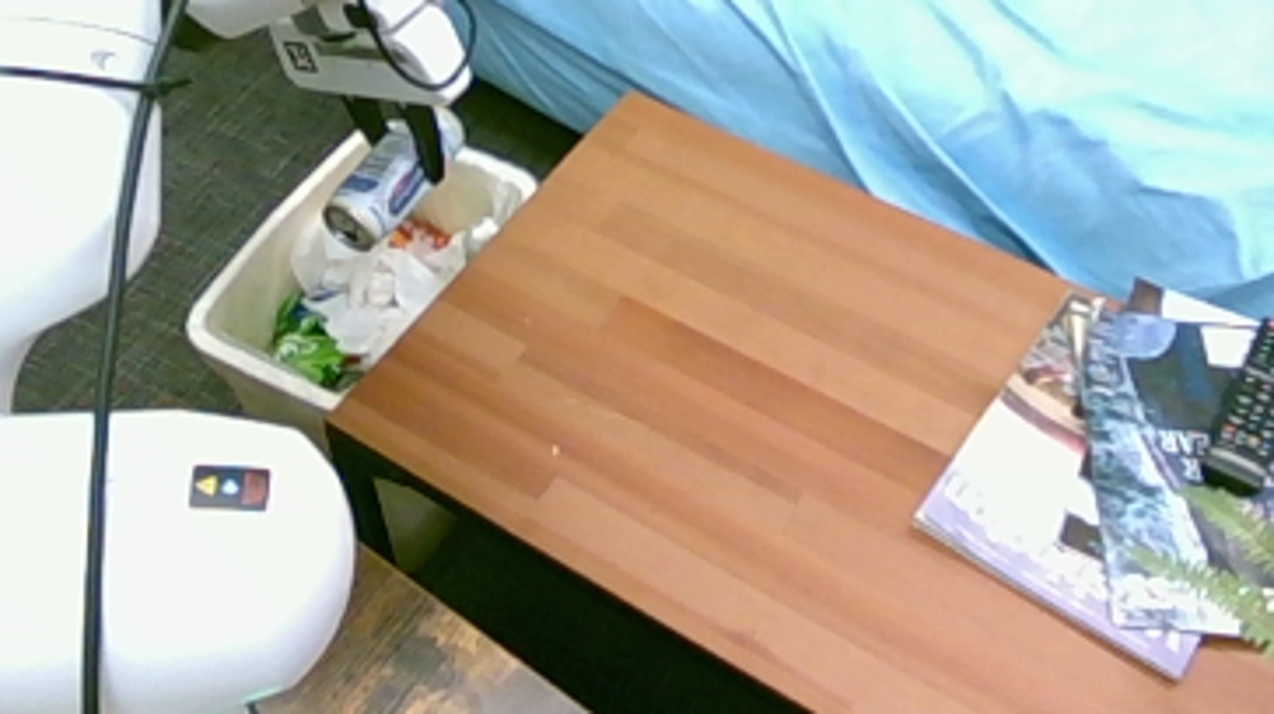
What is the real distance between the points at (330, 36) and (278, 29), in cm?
8.5
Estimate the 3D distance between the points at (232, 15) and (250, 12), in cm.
1.3
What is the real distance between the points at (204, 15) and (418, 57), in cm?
18.0
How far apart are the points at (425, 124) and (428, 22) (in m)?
0.120
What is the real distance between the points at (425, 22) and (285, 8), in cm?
13.0
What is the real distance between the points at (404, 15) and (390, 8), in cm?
1.5
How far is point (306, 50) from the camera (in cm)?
120.0
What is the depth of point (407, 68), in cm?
112.8
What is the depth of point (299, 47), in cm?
120.4
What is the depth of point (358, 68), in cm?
116.9
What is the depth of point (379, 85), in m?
1.167
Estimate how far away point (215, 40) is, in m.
1.012
